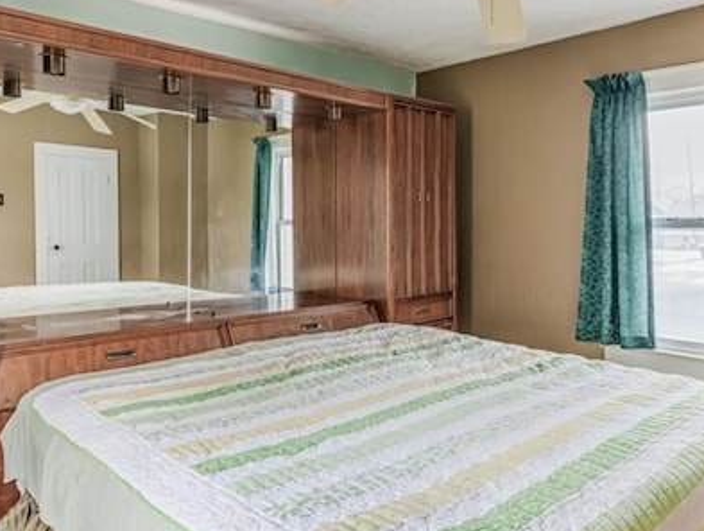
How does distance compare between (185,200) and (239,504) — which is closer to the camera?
(239,504)

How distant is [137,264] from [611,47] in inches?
126

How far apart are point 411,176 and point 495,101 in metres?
0.93

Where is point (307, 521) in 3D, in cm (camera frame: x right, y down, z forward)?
(-9, 50, 124)

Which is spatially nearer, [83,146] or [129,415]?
[129,415]

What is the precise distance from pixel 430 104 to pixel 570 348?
1.94m

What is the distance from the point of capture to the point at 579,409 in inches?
75.1

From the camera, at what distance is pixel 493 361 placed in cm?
255

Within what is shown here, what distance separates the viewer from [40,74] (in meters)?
2.98

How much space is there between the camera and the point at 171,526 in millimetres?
1313

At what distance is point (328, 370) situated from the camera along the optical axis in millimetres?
2474

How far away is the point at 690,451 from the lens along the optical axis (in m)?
1.58

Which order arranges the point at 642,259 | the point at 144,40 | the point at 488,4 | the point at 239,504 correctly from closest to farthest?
the point at 239,504 → the point at 488,4 → the point at 144,40 → the point at 642,259

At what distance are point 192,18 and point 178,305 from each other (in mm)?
1695

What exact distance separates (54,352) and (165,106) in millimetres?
1558

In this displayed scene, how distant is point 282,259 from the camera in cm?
426

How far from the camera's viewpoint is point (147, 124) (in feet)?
11.6

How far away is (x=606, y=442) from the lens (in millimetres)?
1629

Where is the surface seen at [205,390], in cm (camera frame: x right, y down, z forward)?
(-50, 43, 217)

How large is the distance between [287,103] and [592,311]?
7.67 feet

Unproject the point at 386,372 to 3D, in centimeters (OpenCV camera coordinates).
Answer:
(14, 42, 243)

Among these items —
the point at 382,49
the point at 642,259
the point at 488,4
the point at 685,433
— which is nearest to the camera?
the point at 685,433

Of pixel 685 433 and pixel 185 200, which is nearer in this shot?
pixel 685 433
